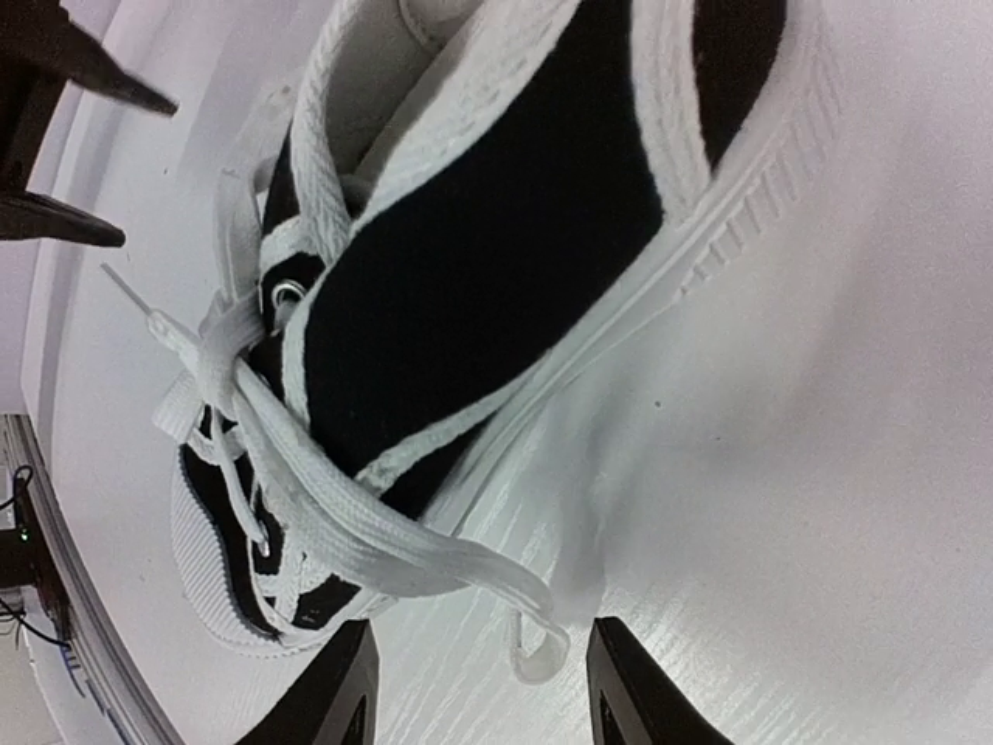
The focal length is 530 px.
Based on the wrist camera, what up or down move of the end effector aligns it with the shoe at pixel 512,179? Answer in centimetres.
Answer:
Up by 8.2 centimetres.
For alignment with the shoe at pixel 512,179, what lateral step should the arm take? Answer in centimetres.
Answer:
Right by 0.4 centimetres.
